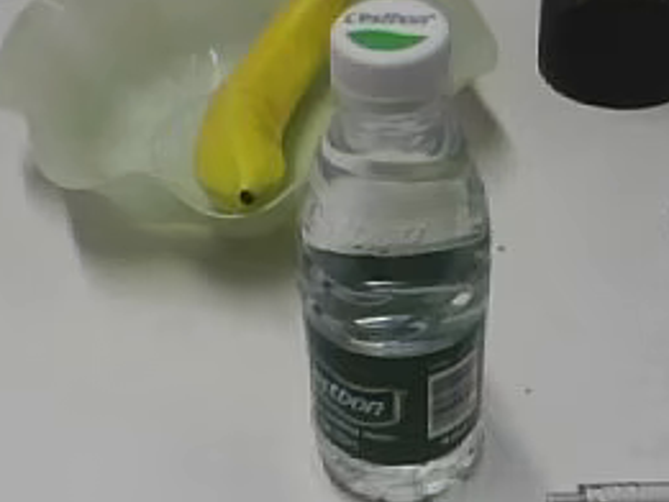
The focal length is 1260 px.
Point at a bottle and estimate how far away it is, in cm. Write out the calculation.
Location: (398, 283)
Edges: (301, 251), (488, 251)
Size in the image = 488 − 301 = 187 px
Real size ≈ 5.4 cm
Distance from the camera = focal length × real size / size in the image = 1260 × 5.4 / 187 = 36.4 cm
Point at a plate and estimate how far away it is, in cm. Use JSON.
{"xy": [73, 67], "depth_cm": 57.2}
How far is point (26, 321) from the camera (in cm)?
51.0
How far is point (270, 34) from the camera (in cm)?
55.7
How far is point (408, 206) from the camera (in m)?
0.344
